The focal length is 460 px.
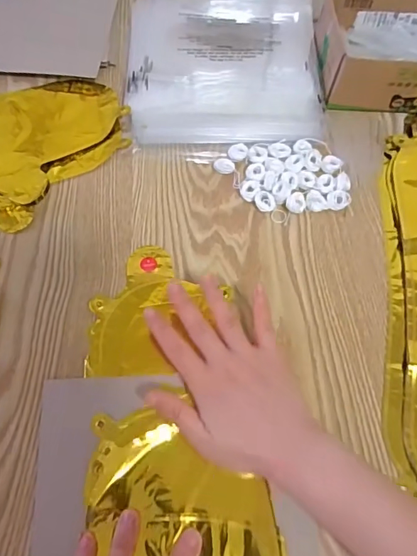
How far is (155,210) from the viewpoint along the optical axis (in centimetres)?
44.5

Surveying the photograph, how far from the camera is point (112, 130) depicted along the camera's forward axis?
0.483 meters

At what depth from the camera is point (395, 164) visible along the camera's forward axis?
0.495 m

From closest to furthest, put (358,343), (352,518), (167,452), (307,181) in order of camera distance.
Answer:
1. (352,518)
2. (167,452)
3. (358,343)
4. (307,181)

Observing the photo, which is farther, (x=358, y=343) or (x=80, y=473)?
(x=358, y=343)

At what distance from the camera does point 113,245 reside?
0.423m

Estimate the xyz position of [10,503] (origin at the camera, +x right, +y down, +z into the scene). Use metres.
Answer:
(-0.141, 0.158, 0.328)

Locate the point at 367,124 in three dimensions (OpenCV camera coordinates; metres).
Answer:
(0.177, -0.175, 0.522)

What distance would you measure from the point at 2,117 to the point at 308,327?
1.269ft

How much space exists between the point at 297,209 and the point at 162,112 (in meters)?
0.180

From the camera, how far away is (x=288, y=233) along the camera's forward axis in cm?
44.7

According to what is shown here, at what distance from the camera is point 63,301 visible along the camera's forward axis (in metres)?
0.396

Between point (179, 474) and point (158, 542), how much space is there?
44 millimetres

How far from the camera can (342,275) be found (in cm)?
43.4

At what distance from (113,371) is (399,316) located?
9.81 inches

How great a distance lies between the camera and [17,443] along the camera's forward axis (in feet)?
1.128

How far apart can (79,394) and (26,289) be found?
0.107m

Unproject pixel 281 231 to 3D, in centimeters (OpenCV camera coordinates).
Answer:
(6.8, -4.6, 44.7)

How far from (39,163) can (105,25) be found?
234 mm

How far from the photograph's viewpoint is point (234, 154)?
0.476m

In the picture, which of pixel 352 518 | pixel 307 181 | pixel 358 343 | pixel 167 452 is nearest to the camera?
pixel 352 518

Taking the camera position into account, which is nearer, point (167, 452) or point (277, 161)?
point (167, 452)

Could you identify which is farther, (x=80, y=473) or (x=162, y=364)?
(x=162, y=364)
